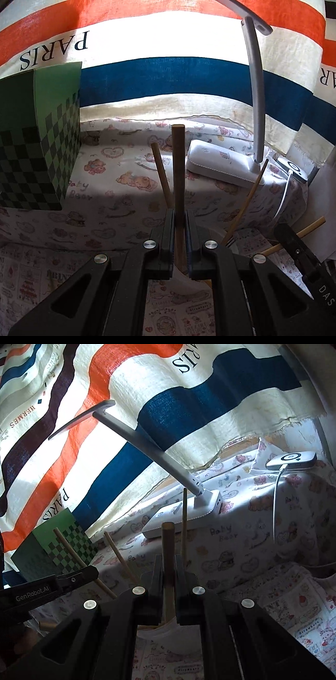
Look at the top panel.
Compute the depth of the thinner wooden stick at (161, 173) in camera coordinates. Use a full sentence.
=> The distance from the camera to the thinner wooden stick at (161, 173) is 18.1 centimeters.
dist the white holder at (226, 236) to the thinner wooden stick at (161, 173)? Use a full sentence.
=> Measured point to point, the white holder at (226, 236) and the thinner wooden stick at (161, 173) are 12.4 centimeters apart.
Which is farther from the spot the photo was taken from, the white holder at (226, 236) or the white desk lamp at (226, 165)? Use a full sentence.
=> Between the white holder at (226, 236) and the white desk lamp at (226, 165), the more distant from the lens is the white desk lamp.
If you measured from the camera, would pixel (278, 258) or the striped curtain at (152, 80) be closer? Use a full sentence.
=> Between pixel (278, 258) and the striped curtain at (152, 80), the one that comes first in depth is the striped curtain at (152, 80).
